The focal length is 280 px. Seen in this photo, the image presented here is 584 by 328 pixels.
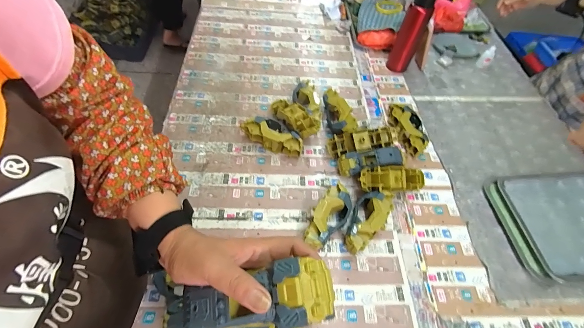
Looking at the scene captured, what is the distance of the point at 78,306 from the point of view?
0.279m

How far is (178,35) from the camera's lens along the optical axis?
6.818 ft

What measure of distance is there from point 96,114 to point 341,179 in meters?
0.543

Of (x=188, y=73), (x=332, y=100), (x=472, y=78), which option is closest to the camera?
(x=332, y=100)

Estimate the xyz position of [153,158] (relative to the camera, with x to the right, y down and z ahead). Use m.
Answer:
(-0.153, -0.006, 0.310)

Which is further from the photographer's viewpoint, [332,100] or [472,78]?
[472,78]

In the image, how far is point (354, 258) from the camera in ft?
1.984

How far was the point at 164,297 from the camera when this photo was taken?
53.4 cm

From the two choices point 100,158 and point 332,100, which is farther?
point 332,100

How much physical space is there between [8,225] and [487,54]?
50.08 inches

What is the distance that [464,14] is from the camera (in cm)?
117.9

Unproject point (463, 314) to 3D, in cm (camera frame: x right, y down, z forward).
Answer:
(34.3, 30.1, 55.9)

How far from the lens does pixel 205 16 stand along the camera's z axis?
1.090 meters

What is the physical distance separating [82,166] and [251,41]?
0.873m

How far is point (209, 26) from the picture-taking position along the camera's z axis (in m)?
1.065

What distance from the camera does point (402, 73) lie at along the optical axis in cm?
97.1

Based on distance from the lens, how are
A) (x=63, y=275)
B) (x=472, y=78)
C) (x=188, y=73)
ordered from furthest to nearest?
(x=472, y=78)
(x=188, y=73)
(x=63, y=275)

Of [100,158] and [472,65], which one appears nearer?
[100,158]

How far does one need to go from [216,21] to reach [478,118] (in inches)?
38.89

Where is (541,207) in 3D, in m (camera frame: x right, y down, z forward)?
(0.620, 0.108, 0.695)

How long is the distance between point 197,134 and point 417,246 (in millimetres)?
617

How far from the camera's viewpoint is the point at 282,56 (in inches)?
39.53

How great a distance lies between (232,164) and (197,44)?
0.543 m
